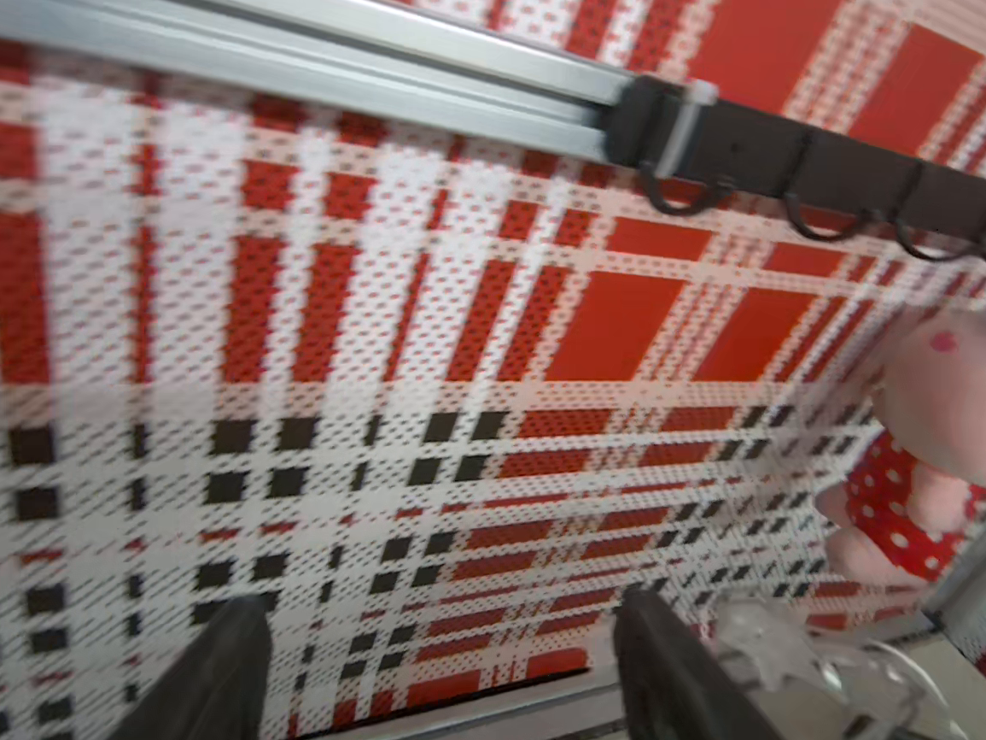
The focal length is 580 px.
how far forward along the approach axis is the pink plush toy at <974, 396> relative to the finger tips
about 214 mm
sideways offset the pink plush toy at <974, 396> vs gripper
314 mm to the right
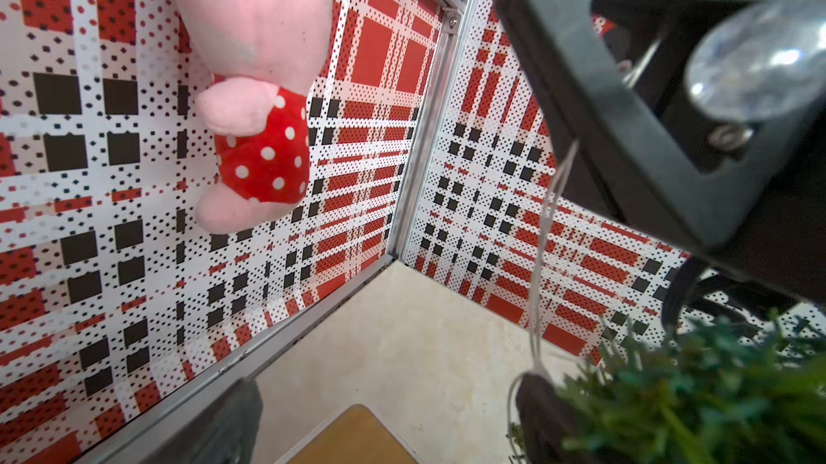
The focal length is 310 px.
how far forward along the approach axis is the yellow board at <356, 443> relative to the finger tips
about 89 mm
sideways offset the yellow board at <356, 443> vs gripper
26 mm to the left
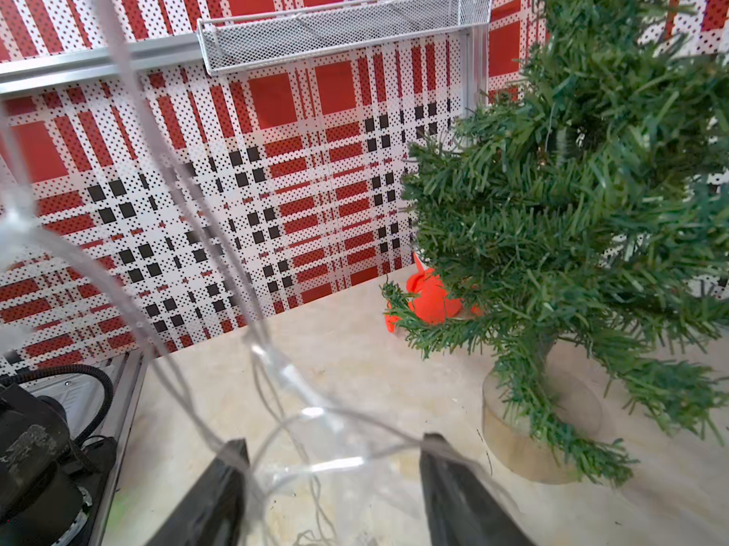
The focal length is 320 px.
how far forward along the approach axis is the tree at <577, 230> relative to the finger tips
about 110 mm
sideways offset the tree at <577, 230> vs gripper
136 mm to the right
